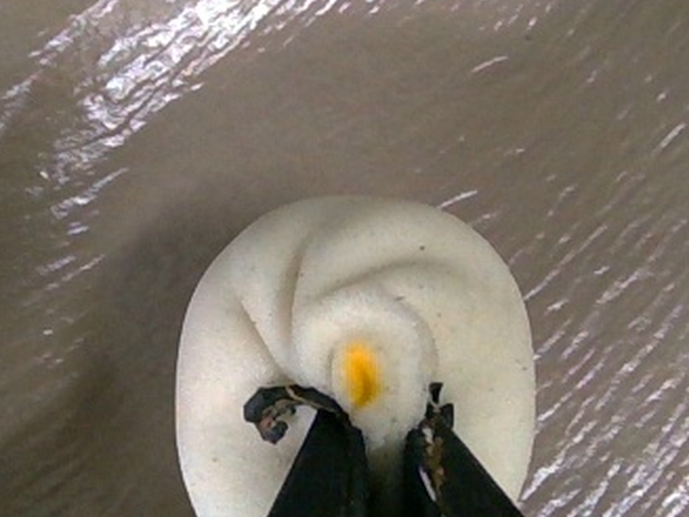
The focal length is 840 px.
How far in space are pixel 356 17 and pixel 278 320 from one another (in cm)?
9.0

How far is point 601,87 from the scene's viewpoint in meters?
0.169

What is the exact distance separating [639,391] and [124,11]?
11.8 cm

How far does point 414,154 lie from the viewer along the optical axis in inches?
6.51

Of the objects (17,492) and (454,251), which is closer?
(454,251)

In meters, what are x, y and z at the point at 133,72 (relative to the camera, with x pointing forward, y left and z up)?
(0.159, 0.041, 0.036)

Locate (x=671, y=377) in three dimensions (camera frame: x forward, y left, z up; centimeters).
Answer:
(15.4, -5.8, -2.1)

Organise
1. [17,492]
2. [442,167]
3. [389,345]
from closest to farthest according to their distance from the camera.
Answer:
[389,345], [17,492], [442,167]

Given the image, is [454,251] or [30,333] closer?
[454,251]

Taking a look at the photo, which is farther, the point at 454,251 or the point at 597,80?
the point at 597,80

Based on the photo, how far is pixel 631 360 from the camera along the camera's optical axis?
15.4 cm

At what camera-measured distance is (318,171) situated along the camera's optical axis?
16.3cm

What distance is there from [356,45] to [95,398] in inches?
3.34

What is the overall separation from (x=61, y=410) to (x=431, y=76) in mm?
95

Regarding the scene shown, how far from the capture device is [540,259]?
0.160 meters

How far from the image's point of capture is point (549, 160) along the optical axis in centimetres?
16.6

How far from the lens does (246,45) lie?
165 millimetres

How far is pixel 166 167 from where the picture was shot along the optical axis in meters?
0.159

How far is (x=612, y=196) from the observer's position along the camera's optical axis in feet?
0.538

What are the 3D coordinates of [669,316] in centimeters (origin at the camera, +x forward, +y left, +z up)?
(15.7, -5.9, -1.1)

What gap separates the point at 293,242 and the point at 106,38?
3.05 inches

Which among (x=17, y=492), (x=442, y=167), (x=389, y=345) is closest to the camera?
(x=389, y=345)
